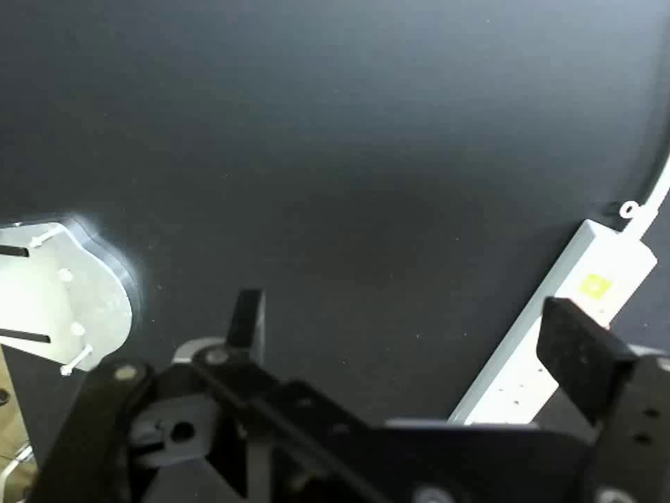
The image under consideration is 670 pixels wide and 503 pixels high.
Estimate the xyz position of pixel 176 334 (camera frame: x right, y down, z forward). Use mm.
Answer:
(-182, 96, 576)

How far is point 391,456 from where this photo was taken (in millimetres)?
77

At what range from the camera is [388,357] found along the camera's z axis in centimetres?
53.3

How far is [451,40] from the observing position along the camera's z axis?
406 millimetres

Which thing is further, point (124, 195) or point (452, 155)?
point (124, 195)

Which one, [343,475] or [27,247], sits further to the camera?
[27,247]

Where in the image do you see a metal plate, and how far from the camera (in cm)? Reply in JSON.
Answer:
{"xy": [33, 286], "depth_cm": 59.0}

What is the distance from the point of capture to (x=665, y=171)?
1.344 ft

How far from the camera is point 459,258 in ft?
1.56

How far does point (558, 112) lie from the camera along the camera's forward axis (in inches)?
16.26

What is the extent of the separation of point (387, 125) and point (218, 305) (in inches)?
10.33

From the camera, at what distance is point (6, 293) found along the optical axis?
23.79 inches

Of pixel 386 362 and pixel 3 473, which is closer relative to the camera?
pixel 386 362

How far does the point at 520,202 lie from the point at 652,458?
387 millimetres

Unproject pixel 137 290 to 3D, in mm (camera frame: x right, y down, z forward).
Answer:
(-222, 43, 563)

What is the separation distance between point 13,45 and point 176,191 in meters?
0.20

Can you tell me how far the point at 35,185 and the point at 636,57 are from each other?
56.5 cm

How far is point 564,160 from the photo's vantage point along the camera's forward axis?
426 mm
